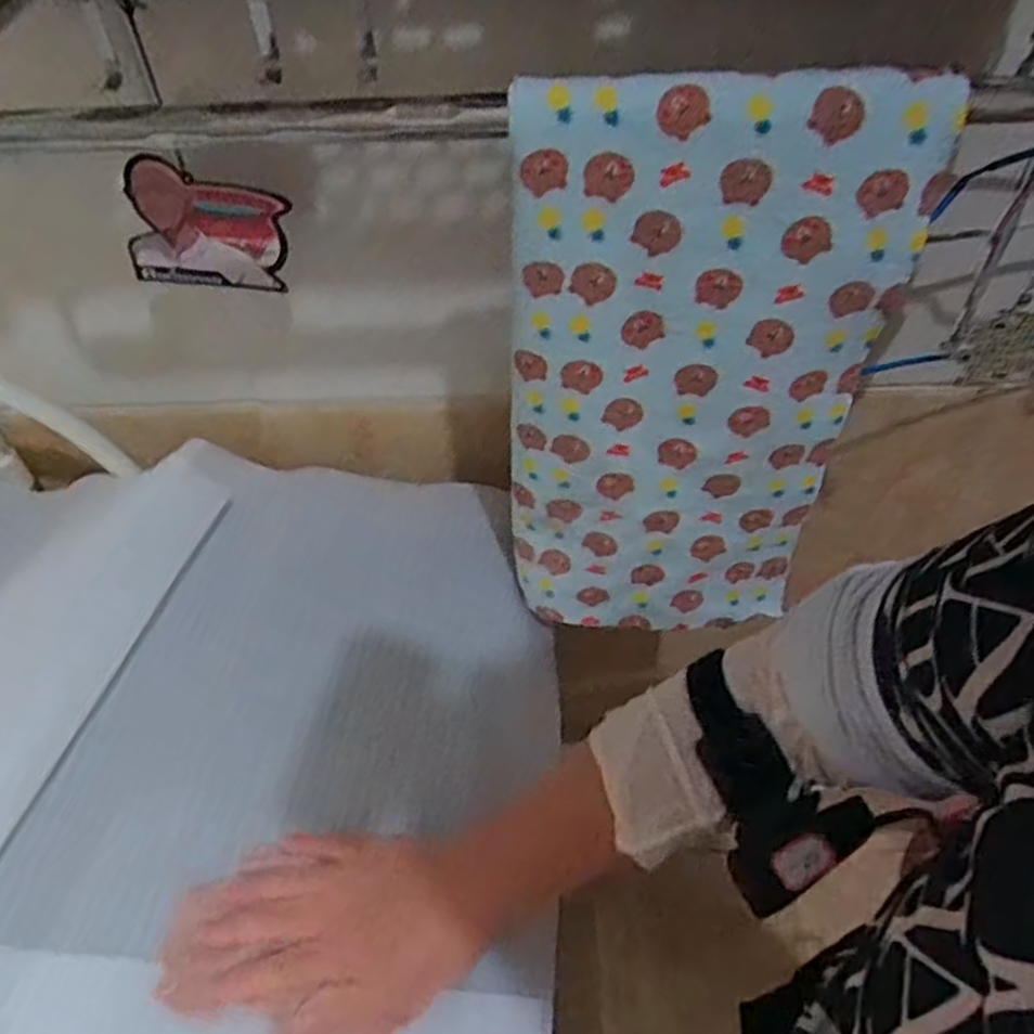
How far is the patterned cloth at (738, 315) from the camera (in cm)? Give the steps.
Opposite edges: (731, 70), (731, 622)
Real size ≈ 31.2 cm
Apparent size = 622 − 70 = 552 px
Focal length ≈ 830 px
Depth = focal length × real size ÷ apparent size = 830 × 31.2 ÷ 552 = 46.9 cm
